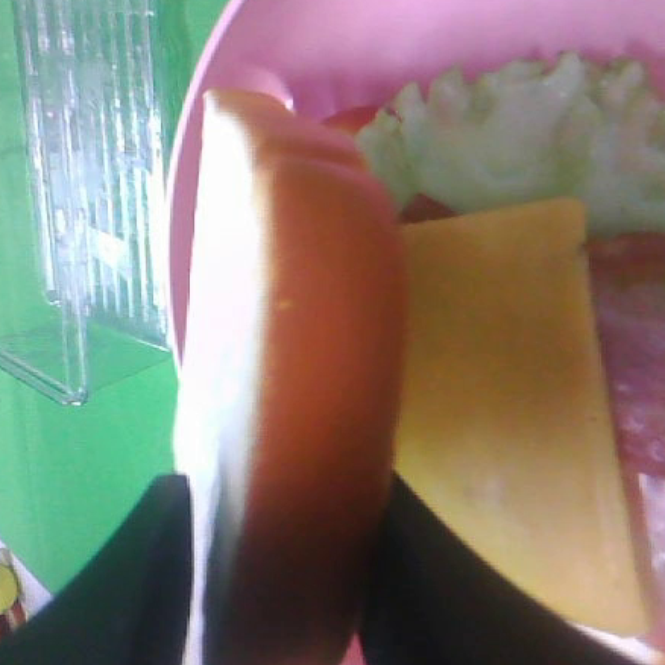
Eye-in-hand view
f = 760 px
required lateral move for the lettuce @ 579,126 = right
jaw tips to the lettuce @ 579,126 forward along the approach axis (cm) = 4
